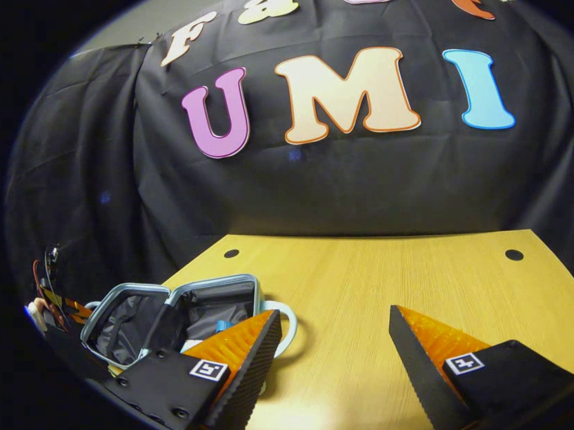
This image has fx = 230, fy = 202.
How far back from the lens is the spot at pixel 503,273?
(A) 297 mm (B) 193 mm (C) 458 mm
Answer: (A) 297 mm
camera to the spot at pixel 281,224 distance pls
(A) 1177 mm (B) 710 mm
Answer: (B) 710 mm
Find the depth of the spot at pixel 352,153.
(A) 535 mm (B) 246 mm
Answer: (A) 535 mm
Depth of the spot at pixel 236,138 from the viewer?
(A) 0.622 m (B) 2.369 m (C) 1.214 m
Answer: (A) 0.622 m
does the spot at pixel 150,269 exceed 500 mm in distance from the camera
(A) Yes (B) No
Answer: (A) Yes
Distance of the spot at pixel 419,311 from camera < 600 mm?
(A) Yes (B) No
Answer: (A) Yes
